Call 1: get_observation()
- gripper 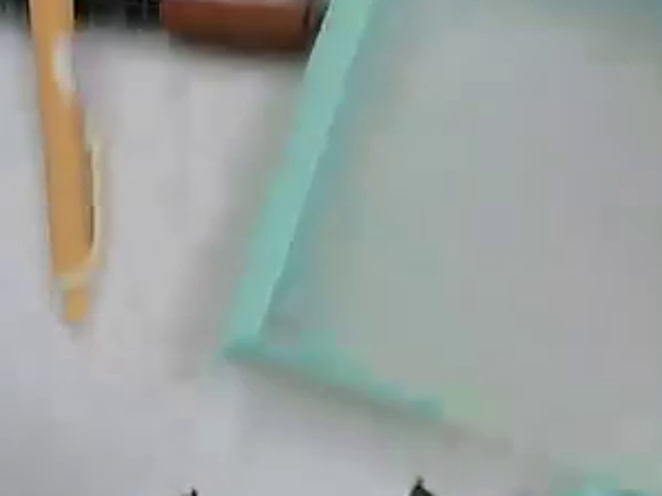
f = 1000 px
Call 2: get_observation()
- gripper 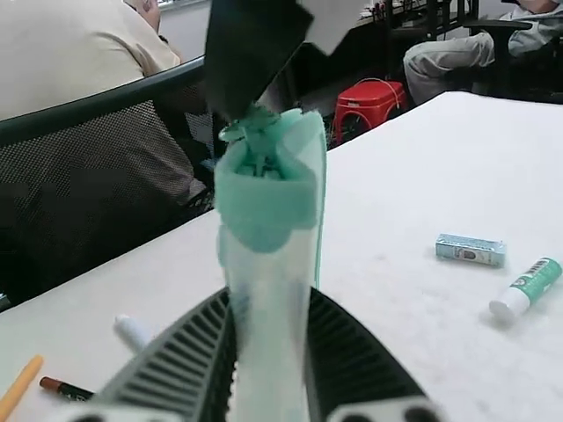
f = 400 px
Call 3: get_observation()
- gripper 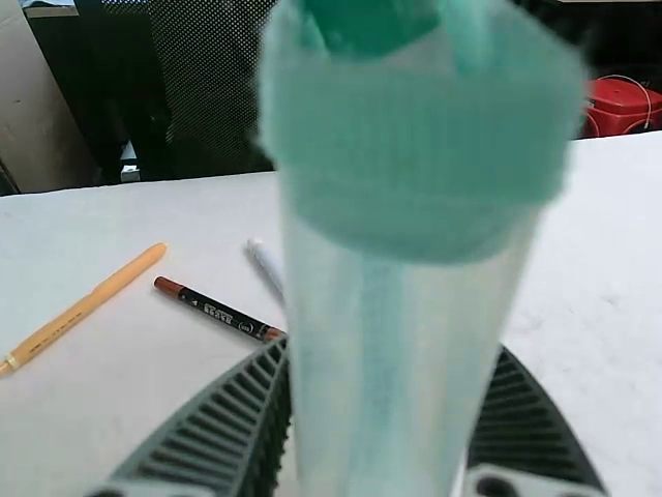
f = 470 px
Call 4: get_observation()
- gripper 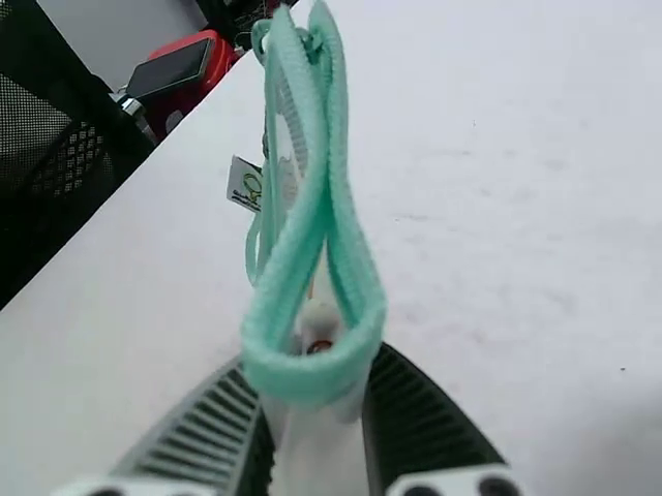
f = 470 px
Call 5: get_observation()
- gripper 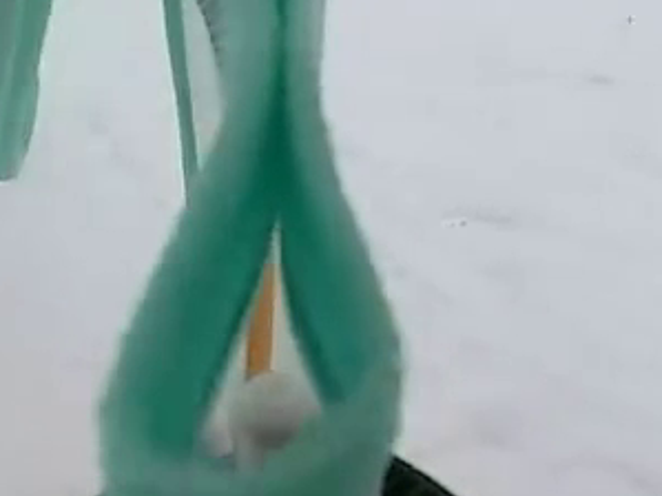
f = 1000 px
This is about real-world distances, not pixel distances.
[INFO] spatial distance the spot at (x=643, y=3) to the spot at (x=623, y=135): 45 mm
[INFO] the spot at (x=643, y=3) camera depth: 290 mm
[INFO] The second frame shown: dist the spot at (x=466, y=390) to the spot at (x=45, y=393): 347 mm
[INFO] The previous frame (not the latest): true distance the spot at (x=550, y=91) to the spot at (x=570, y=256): 118 mm
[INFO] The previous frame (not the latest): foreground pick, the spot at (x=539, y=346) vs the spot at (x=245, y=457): the spot at (x=245, y=457)
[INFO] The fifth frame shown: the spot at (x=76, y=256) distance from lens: 301 mm
